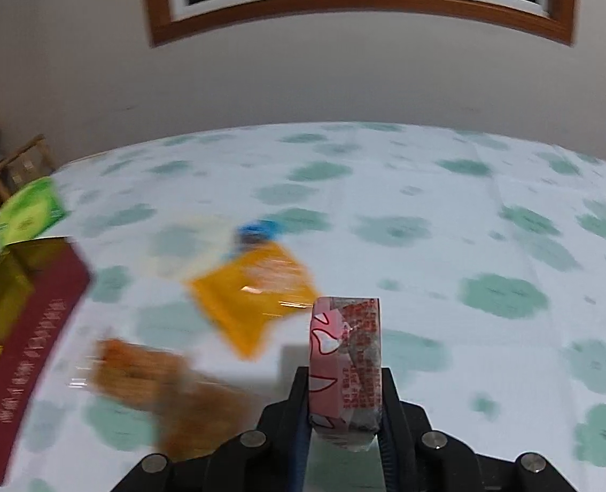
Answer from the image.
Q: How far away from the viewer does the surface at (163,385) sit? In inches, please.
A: About 6.7 in from the camera.
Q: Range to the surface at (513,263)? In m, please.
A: Estimated at 0.232 m.
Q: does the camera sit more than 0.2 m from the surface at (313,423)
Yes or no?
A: no
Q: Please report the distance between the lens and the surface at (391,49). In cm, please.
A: It's roughly 93.2 cm from the lens.
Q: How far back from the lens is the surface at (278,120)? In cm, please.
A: It's roughly 117.9 cm from the lens.
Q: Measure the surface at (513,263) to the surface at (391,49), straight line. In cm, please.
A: Just about 98.1 cm.
